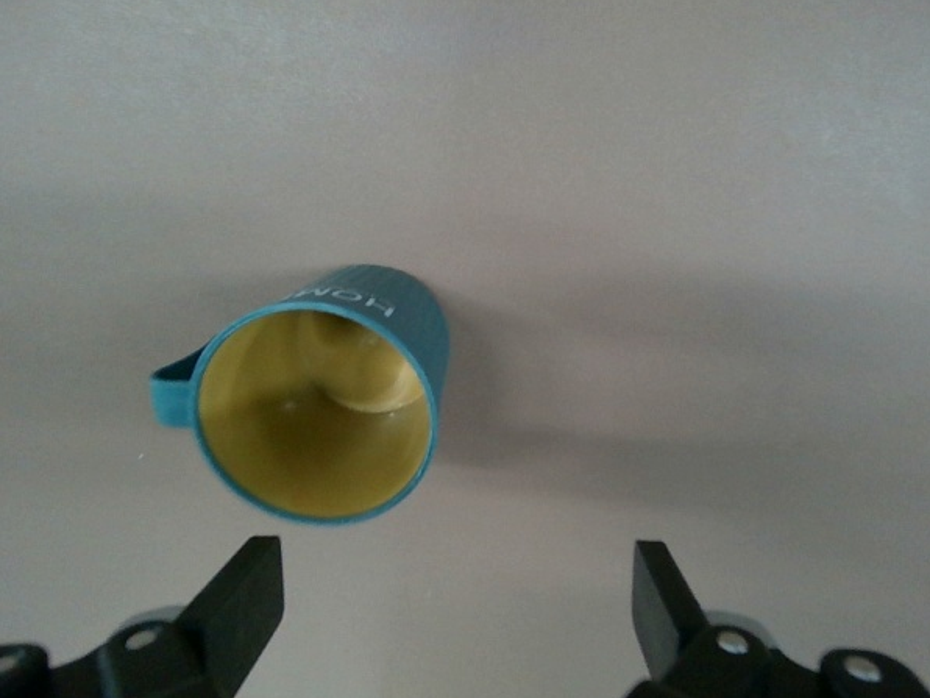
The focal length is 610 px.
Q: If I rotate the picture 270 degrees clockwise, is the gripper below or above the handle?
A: Above
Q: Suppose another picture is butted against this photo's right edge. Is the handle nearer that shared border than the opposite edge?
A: No
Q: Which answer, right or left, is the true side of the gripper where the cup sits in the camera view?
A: Left
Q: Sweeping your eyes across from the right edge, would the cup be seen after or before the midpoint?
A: After
